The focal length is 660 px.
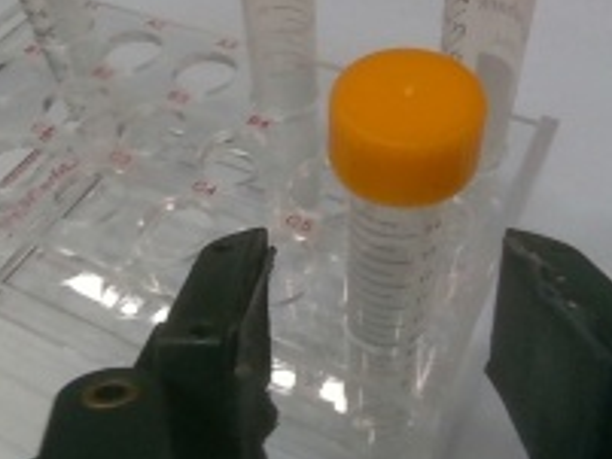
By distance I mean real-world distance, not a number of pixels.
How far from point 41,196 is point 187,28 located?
6.6 centimetres

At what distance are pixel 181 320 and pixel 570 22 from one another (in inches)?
10.86

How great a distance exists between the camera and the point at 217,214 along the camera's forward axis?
14.5cm

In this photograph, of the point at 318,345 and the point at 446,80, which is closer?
the point at 446,80

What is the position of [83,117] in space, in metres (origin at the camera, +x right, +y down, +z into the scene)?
(-0.056, -0.028, 0.169)

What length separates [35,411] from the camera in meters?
0.192

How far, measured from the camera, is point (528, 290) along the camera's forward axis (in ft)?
0.288

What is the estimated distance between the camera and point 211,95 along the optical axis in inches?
6.69

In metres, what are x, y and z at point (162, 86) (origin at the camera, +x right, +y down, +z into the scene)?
(-0.037, -0.037, 0.174)

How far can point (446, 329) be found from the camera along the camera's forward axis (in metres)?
0.116

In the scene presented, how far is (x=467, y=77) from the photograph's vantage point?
90mm

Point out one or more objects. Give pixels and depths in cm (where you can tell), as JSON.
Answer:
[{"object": "orange-capped tube", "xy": [403, 211], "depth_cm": 9.2}, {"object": "clear plastic rack", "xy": [53, 171]}]

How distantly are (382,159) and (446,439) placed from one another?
11.8 cm

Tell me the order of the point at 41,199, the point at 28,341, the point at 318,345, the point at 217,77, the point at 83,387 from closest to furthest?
the point at 83,387, the point at 318,345, the point at 41,199, the point at 217,77, the point at 28,341

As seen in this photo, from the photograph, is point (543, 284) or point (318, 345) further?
point (318, 345)

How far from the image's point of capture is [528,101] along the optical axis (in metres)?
0.264

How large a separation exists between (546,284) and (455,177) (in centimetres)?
1.8

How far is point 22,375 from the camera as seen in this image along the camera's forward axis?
200mm
